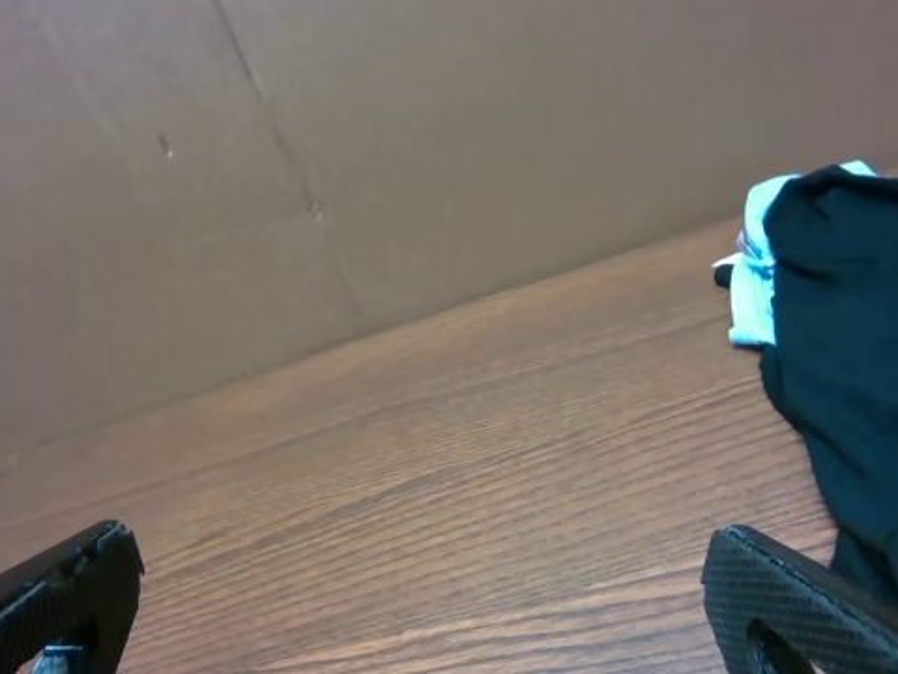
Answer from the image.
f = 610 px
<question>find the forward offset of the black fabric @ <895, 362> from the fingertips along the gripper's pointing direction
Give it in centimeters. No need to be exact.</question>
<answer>21</answer>
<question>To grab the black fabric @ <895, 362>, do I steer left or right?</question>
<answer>right</answer>
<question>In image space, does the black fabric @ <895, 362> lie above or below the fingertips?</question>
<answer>above</answer>
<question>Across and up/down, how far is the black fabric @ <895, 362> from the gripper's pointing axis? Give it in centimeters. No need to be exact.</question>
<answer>24 to the right, then 7 down</answer>
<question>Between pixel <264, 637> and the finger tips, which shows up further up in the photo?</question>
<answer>the finger tips</answer>
